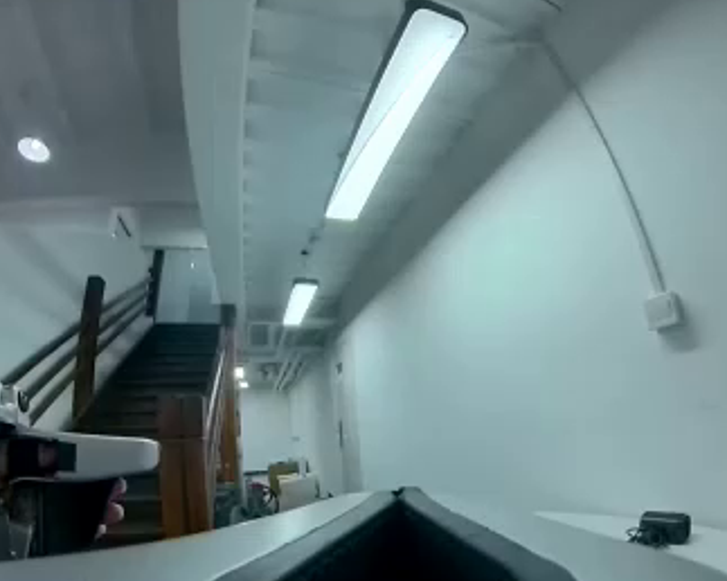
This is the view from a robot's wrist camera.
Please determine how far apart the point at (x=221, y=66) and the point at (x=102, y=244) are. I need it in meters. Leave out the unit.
3.275

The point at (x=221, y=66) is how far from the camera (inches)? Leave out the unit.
45.1

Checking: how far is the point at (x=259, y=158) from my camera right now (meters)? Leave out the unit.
1.884

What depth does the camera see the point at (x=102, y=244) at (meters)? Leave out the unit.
3.379

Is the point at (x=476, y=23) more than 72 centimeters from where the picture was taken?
Yes

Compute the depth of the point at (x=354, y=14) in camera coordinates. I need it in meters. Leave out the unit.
1.180

